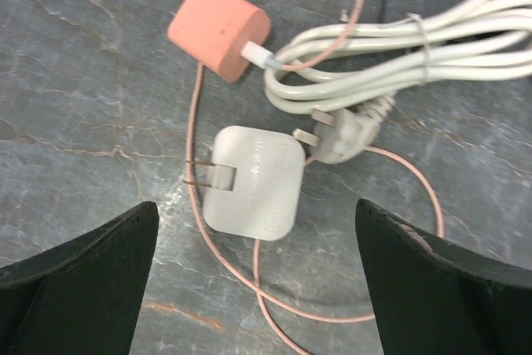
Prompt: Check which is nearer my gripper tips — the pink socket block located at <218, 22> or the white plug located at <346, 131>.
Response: The white plug.

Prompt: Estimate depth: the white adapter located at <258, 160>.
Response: ~0.202m.

